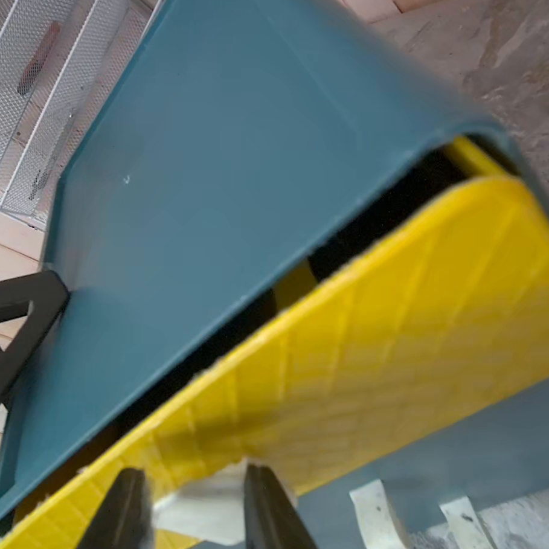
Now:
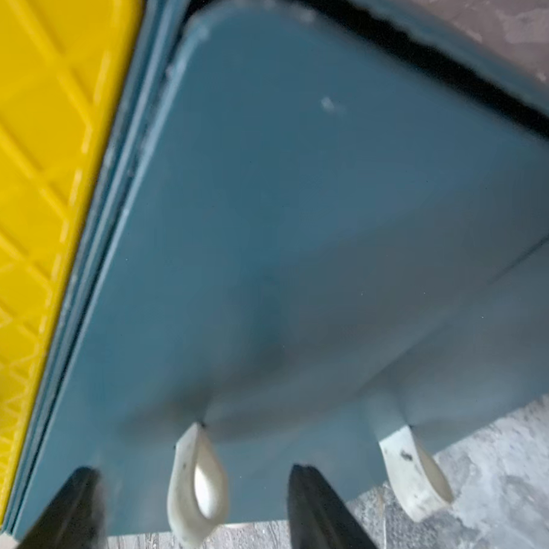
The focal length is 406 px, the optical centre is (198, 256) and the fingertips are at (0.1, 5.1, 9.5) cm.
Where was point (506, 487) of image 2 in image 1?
[509, 542]
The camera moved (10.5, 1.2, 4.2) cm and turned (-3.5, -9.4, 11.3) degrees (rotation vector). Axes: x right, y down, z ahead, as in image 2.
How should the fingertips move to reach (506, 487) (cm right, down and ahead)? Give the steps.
Same point in image 1: (509, 542)
Lens distortion: small
Corrected for the turn = (509, 542) rotated by (3.5, 9.4, -11.3) degrees = (673, 470)
Shift in x = 673 - 506 = 167 px
Pixels from centre = 673 - 198 = 475 px
Depth = (focal length · move right - pixels from centre · move ahead) / shift = (406 · 10.5 - 475 · 4.2) / 167 = (4263 - 1995) / 167 = 2268 / 167 = 13.6 cm
Right of the camera ≈ 10.4 cm
Down from the camera ≈ 7.3 cm
Offset = (right, down, depth) - fingertips = (10.4, 7.3, 13.6) - (0.1, 5.1, 9.5) = (10.3, 2.2, 4.1) cm
Between the fingers? no
